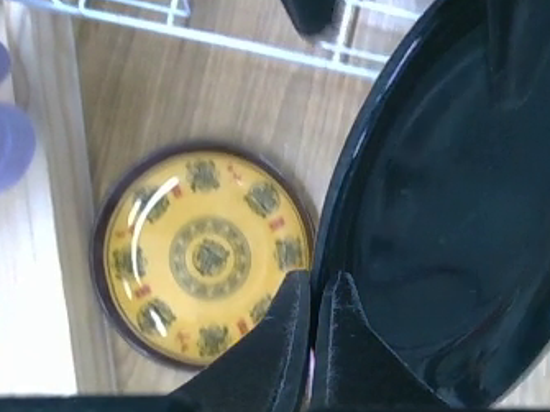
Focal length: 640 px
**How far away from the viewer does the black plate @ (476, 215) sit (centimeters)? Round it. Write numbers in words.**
eighteen centimetres

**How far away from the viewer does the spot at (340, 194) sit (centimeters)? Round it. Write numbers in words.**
fourteen centimetres

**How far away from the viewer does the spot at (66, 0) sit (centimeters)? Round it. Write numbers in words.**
forty-five centimetres

